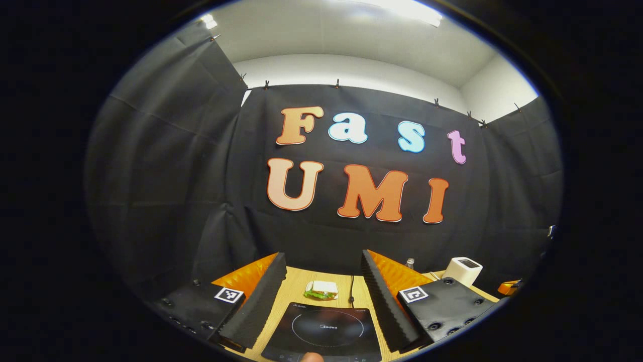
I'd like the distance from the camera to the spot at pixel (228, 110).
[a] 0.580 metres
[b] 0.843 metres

b

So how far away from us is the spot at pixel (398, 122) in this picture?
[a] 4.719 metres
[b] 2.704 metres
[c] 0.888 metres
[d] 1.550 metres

c

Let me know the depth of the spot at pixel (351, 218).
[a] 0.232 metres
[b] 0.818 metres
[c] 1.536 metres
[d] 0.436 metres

b

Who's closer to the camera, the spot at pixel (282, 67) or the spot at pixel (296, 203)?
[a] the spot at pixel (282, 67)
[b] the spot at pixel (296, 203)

b

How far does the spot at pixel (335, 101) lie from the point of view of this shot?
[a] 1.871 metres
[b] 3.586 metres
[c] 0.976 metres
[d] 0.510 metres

c

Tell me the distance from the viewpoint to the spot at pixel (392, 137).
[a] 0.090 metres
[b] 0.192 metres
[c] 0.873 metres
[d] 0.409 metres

c

